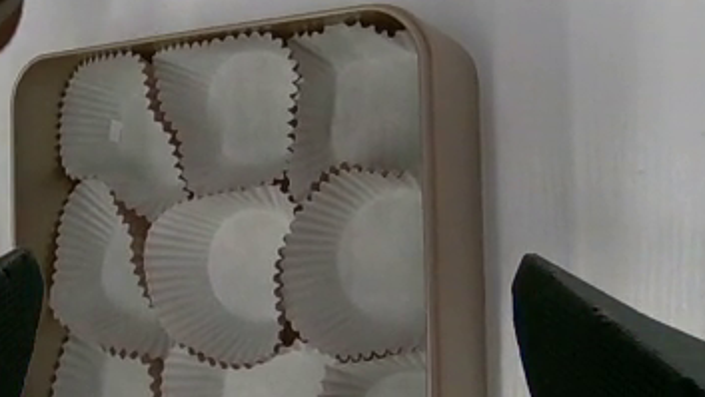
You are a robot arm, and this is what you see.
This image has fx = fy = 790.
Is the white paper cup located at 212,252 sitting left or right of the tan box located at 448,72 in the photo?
left
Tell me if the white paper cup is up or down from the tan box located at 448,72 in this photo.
down
